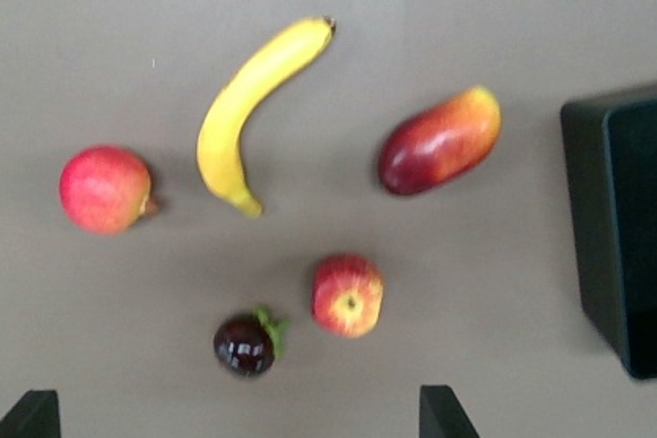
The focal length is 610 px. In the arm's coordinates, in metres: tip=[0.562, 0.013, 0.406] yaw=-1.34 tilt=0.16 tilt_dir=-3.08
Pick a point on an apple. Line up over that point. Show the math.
Apple: at (345, 281)
Going straight down, the gripper lands at: (282, 131)
Error right in the picture ≈ 0.054 m
Error up in the picture ≈ -0.123 m
Picture right, in the arm's axes = (cos(yaw), sin(yaw)) = (cos(-1.34), sin(-1.34)) = (0.229, -0.973)
Picture up, in the arm's axes = (-sin(yaw), cos(yaw)) = (0.973, 0.229)
Move = error right * picture right + error up * picture up = 0.054 * (0.229, -0.973) + (-0.123) * (0.973, 0.229) = (-0.107, -0.081) m
New position = tip + move = (0.562, 0.013) + (-0.107, -0.081) = (0.455, -0.068) m
Distance to move = sqrt((-0.107)^2 + (-0.081)^2) = 0.134 m
Lined up to begin with (within 0.02 m)? 0.134 >= 0.02, so no
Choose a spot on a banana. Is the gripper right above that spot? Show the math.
Banana: at (289, 52)
Going straight down, the gripper lands at: (282, 131)
Error right in the picture ≈ 0.008 m
Error up in the picture ≈ 0.072 m
Picture right, in the arm's axes = (cos(yaw), sin(yaw)) = (cos(-1.34), sin(-1.34)) = (0.229, -0.973)
Picture up, in the arm's axes = (-sin(yaw), cos(yaw)) = (0.973, 0.229)
Move = error right * picture right + error up * picture up = 0.008 * (0.229, -0.973) + 0.072 * (0.973, 0.229) = (0.072, 0.009) m
New position = tip + move = (0.562, 0.013) + (0.072, 0.009) = (0.634, 0.022) m
Distance to move = sqrt(0.072^2 + 0.009^2) = 0.073 m
Lined up (within 0.02 m)? 0.073 >= 0.02, so no
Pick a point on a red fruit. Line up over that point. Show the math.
Red fruit: at (107, 180)
Going straight down, the gripper lands at: (282, 131)
Error right in the picture ≈ -0.146 m
Error up in the picture ≈ -0.028 m
Picture right, in the arm's axes = (cos(yaw), sin(yaw)) = (cos(-1.34), sin(-1.34)) = (0.229, -0.973)
Picture up, in the arm's axes = (-sin(yaw), cos(yaw)) = (0.973, 0.229)
Move = error right * picture right + error up * picture up = -0.146 * (0.229, -0.973) + (-0.028) * (0.973, 0.229) = (-0.061, 0.136) m
New position = tip + move = (0.562, 0.013) + (-0.061, 0.136) = (0.501, 0.149) m
Distance to move = sqrt((-0.061)^2 + 0.136^2) = 0.149 m
Lined up to begin with (within 0.02 m)? 0.149 >= 0.02, so no
